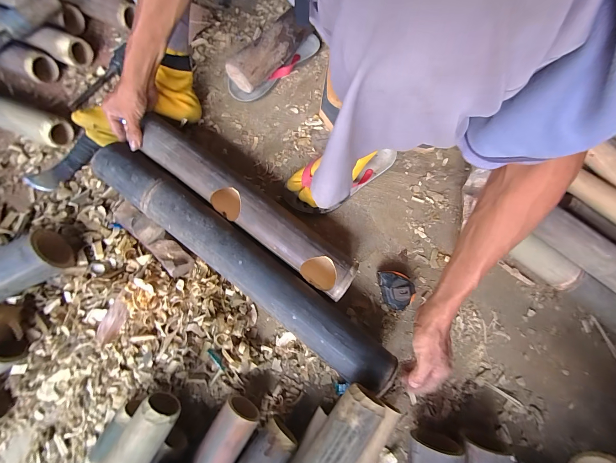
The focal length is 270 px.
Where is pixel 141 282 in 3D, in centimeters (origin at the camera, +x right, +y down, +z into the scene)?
(-28.3, 8.6, 46.0)

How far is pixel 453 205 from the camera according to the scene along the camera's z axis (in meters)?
0.555

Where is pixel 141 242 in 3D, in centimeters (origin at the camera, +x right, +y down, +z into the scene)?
(-30.4, 2.0, 49.3)

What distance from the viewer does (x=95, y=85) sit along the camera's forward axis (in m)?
0.549

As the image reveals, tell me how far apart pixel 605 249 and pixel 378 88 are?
0.544 meters

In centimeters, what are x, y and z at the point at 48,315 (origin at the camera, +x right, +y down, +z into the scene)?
(-43.6, 14.1, 45.3)

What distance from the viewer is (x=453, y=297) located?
1.091 ft

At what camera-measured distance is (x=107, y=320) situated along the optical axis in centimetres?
45.8

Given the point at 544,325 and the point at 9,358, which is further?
the point at 544,325

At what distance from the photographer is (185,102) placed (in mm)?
517

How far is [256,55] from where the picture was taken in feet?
1.695

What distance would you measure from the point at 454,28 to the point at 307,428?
1.740 feet

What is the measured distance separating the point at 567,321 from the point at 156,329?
75.3 cm

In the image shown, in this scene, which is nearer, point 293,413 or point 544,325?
point 293,413

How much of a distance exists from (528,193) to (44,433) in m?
0.756

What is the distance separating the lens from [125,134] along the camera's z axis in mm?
481

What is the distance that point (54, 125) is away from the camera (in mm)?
487

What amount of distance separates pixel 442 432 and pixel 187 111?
72.1 centimetres

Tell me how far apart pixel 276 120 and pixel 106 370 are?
21.97 inches

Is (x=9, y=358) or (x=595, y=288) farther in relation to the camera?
(x=595, y=288)

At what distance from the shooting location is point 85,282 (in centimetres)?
45.9
